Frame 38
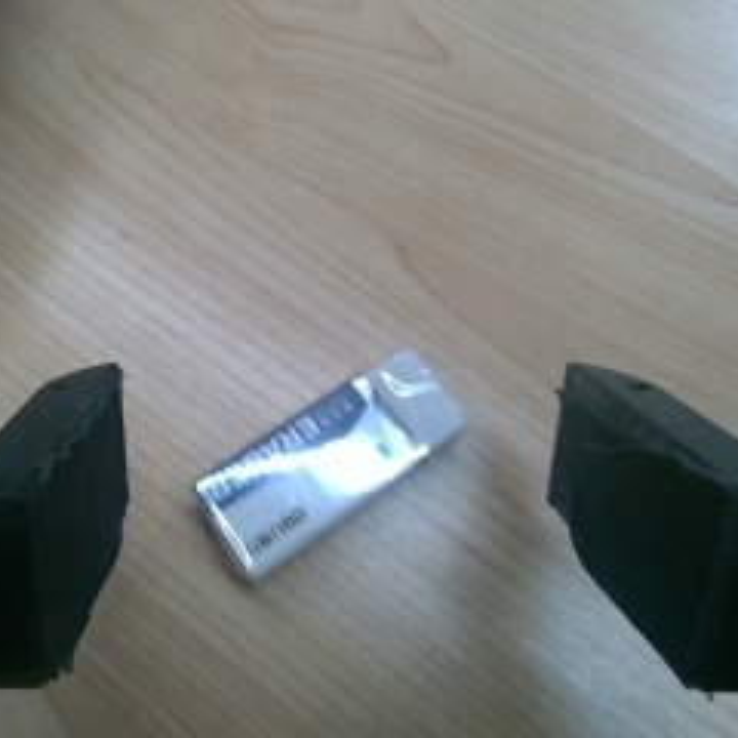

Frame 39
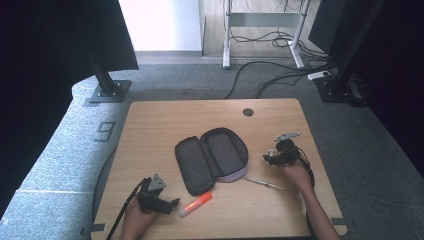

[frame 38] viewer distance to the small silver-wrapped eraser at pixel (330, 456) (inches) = 4
